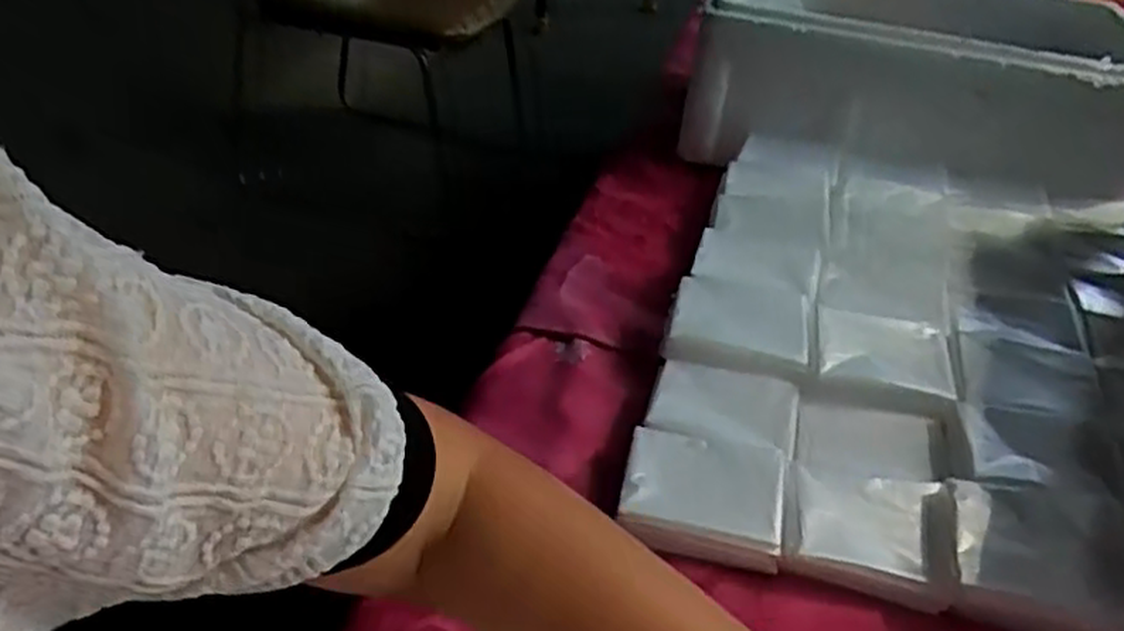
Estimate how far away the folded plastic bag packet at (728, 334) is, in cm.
58.0
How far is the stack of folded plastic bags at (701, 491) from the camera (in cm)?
49.1
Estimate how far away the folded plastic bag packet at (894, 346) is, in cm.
57.4
